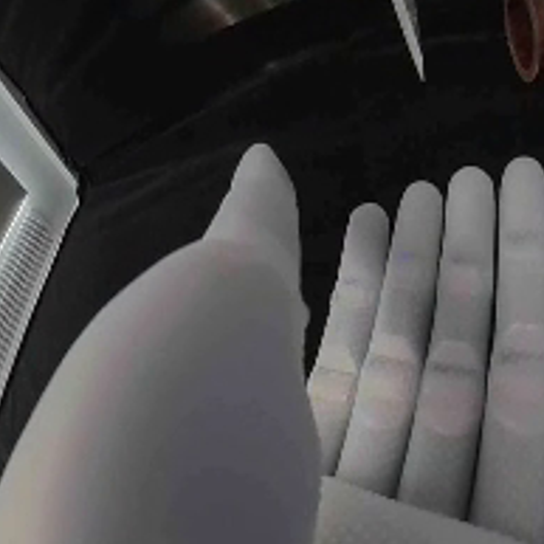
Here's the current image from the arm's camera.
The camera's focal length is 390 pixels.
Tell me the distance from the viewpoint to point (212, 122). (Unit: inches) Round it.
50 inches.
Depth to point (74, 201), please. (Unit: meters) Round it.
1.57 meters.
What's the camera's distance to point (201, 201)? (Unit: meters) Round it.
1.13 meters.
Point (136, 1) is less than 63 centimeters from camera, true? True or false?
False.
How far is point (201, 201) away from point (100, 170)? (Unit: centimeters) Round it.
70 centimeters.
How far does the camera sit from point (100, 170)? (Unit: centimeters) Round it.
154 centimeters.
